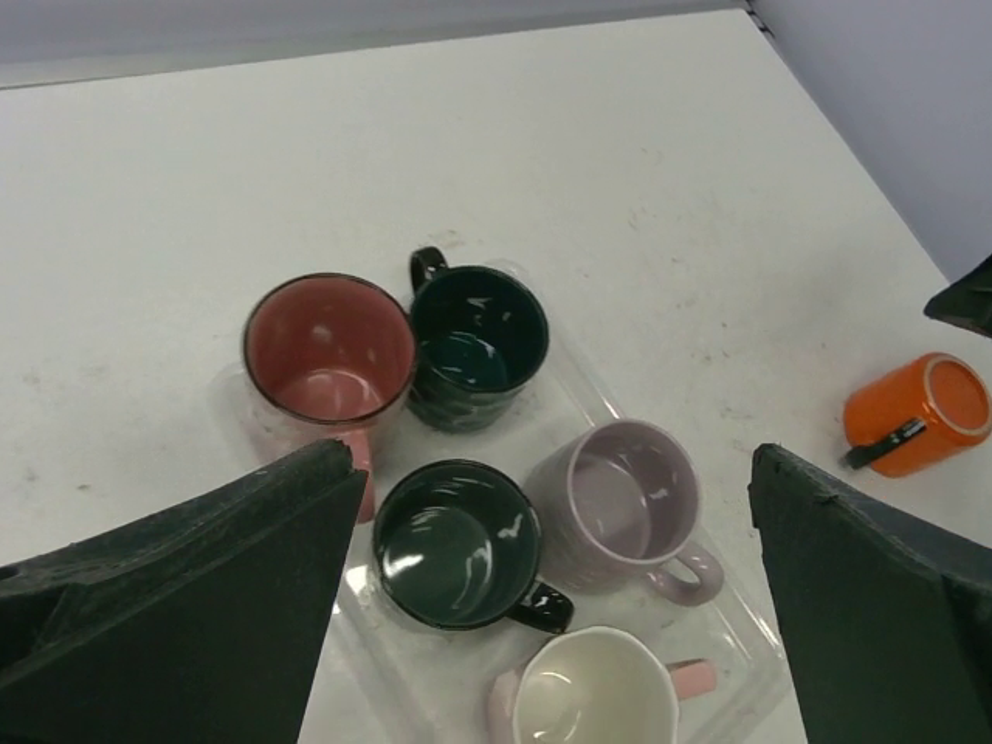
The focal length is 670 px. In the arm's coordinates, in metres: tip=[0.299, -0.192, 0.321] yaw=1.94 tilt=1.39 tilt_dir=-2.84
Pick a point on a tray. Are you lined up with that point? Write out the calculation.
Tray: at (405, 675)
Going straight down, the gripper lands at: (411, 611)
Offset right in the image ≈ 0.010 m
Offset up in the image ≈ -0.023 m
Image right, in the arm's axes = (cos(yaw), sin(yaw)) = (cos(1.94), sin(1.94)) = (-0.361, 0.933)
Image up, in the arm's axes = (-sin(yaw), cos(yaw)) = (-0.933, -0.361)
Move = offset right · image right + offset up · image up = 0.010 · (-0.361, 0.933) + (-0.023) · (-0.933, -0.361) = (0.018, 0.018) m
Target = tip + move = (0.299, -0.192) + (0.018, 0.018) = (0.317, -0.174) m
Distance to move = √(0.018² + 0.018²) = 0.025 m
Lined up (within 0.02 m)? 0.025 ≥ 0.02, so no
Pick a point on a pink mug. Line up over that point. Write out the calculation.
Pink mug: at (327, 332)
Going straight down, the gripper lands at: (411, 611)
Offset right in the image ≈ -0.067 m
Offset up in the image ≈ 0.153 m
Image right, in the arm's axes = (cos(yaw), sin(yaw)) = (cos(1.94), sin(1.94)) = (-0.361, 0.933)
Image up, in the arm's axes = (-sin(yaw), cos(yaw)) = (-0.933, -0.361)
Move = offset right · image right + offset up · image up = -0.067 · (-0.361, 0.933) + 0.153 · (-0.933, -0.361) = (-0.119, -0.118) m
Target = tip + move = (0.299, -0.192) + (-0.119, -0.118) = (0.180, -0.310) m
Distance to move = √((-0.119)² + (-0.118)²) = 0.168 m
Lined up before the move (within 0.02 m)? 0.168 ≥ 0.02, so no
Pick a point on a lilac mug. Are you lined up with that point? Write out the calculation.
Lilac mug: at (611, 489)
Going straight down, the gripper lands at: (411, 611)
Offset right in the image ≈ 0.139 m
Offset up in the image ≈ 0.104 m
Image right, in the arm's axes = (cos(yaw), sin(yaw)) = (cos(1.94), sin(1.94)) = (-0.361, 0.933)
Image up, in the arm's axes = (-sin(yaw), cos(yaw)) = (-0.933, -0.361)
Move = offset right · image right + offset up · image up = 0.139 · (-0.361, 0.933) + 0.104 · (-0.933, -0.361) = (-0.147, 0.092) m
Target = tip + move = (0.299, -0.192) + (-0.147, 0.092) = (0.152, -0.100) m
Distance to move = √((-0.147)² + 0.092²) = 0.173 m
Lined up (within 0.02 m)? 0.173 ≥ 0.02, so no
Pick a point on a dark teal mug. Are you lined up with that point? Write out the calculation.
Dark teal mug: at (478, 313)
Going straight down, the gripper lands at: (411, 611)
Offset right in the image ≈ 0.024 m
Offset up in the image ≈ 0.204 m
Image right, in the arm's axes = (cos(yaw), sin(yaw)) = (cos(1.94), sin(1.94)) = (-0.361, 0.933)
Image up, in the arm's axes = (-sin(yaw), cos(yaw)) = (-0.933, -0.361)
Move = offset right · image right + offset up · image up = 0.024 · (-0.361, 0.933) + 0.204 · (-0.933, -0.361) = (-0.199, -0.051) m
Target = tip + move = (0.299, -0.192) + (-0.199, -0.051) = (0.100, -0.243) m
Distance to move = √((-0.199)² + (-0.051)²) = 0.205 m
Lined up (within 0.02 m)? 0.205 ≥ 0.02, so no
